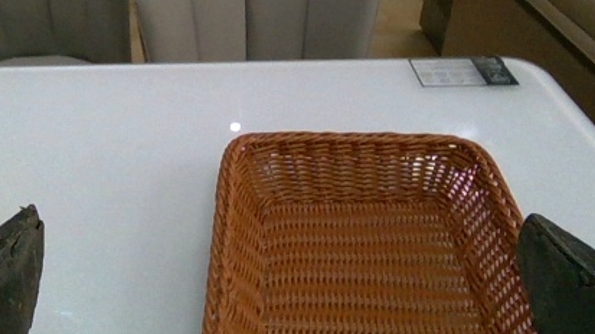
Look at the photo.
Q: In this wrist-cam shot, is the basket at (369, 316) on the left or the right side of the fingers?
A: right
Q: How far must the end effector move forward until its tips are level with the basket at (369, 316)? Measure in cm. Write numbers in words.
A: twenty-five centimetres
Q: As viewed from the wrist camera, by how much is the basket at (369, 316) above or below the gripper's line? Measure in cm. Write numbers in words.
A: down by thirty-two centimetres
